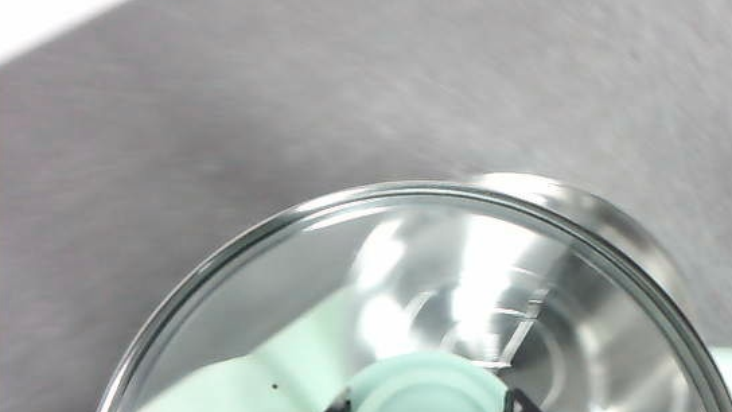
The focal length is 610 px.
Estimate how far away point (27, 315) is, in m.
0.385
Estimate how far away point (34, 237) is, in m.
0.404
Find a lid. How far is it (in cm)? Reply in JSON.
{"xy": [359, 287], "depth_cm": 18.4}
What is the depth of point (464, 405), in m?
0.109
